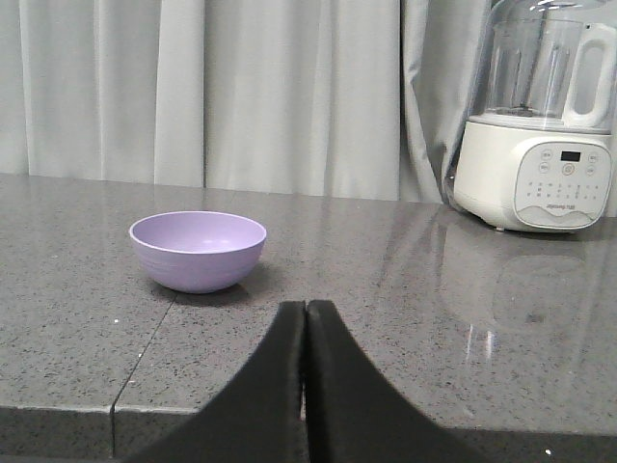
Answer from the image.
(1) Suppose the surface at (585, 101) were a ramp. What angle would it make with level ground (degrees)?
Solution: 83
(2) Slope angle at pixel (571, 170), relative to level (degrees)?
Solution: 88
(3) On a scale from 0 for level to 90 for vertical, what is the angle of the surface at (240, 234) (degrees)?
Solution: 72
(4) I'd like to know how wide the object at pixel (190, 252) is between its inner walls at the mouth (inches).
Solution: 5.0
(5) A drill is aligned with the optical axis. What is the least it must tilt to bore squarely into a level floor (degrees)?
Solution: 73
